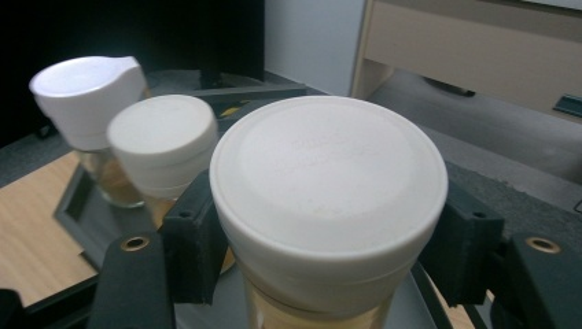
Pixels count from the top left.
Query: Is pixel (408, 33) or is pixel (453, 124) the farther one from the camera?
[a] pixel (453, 124)
[b] pixel (408, 33)
Result: [a] pixel (453, 124)
Query: How far is pixel (453, 124) away from pixel (420, 59)?
[a] 4 feet
[b] 1 foot
[c] 2 feet
Result: [c] 2 feet
Query: Am I right that pixel (420, 59) is closer to the camera than pixel (28, 215), or not?
[a] No
[b] Yes
Result: [a] No
Query: Pixel (179, 162) vs pixel (526, 220): is the first one nearer the camera?
[a] No
[b] Yes
Result: [b] Yes
Query: What's the depth of pixel (352, 52) in this frame?
[a] 1 foot
[b] 5 feet
[c] 2 feet
Result: [b] 5 feet
Query: If you stretched a string from pixel (28, 215) straight to pixel (352, 52), how long would it be?
[a] 4 feet
[b] 2 feet
Result: [a] 4 feet
